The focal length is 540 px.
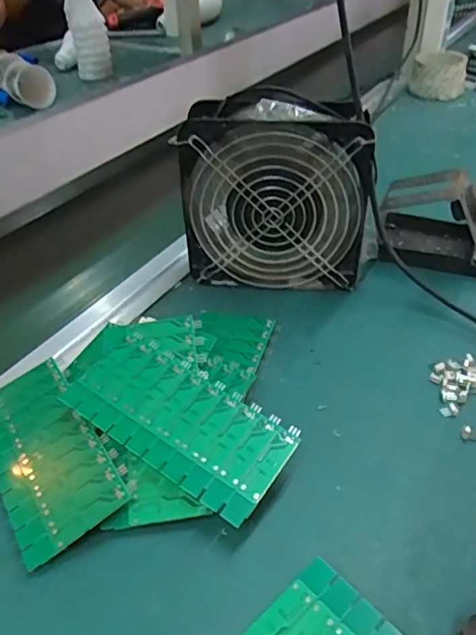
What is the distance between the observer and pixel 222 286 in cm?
49.3

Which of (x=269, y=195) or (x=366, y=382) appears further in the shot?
(x=269, y=195)

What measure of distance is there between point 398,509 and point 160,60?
1.184 metres

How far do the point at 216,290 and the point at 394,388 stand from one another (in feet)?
0.614

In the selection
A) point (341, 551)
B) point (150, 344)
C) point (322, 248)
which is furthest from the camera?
point (322, 248)

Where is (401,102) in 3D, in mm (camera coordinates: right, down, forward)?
(276, -362, 907)

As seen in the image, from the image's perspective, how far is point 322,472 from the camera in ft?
1.062

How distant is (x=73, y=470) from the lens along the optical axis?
315 millimetres

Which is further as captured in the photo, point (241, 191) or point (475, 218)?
point (475, 218)

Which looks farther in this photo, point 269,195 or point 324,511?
point 269,195

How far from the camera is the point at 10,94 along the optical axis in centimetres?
96.0

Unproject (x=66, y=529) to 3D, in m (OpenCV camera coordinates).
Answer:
(-0.092, 0.114, 0.289)

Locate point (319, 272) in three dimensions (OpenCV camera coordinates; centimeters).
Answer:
(7.1, -3.9, 46.7)

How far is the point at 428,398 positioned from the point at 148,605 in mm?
227

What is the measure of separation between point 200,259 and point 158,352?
0.147 meters

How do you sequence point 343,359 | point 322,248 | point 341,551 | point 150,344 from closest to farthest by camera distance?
point 341,551, point 150,344, point 343,359, point 322,248

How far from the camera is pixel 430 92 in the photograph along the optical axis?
0.943 metres

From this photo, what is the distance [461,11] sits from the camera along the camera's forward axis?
5.491 feet

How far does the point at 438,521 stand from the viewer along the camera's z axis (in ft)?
0.977

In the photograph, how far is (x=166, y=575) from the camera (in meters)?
0.280

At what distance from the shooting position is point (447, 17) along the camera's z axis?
37.52 inches

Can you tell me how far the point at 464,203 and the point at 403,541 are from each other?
311 mm

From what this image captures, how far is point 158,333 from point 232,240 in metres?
0.126
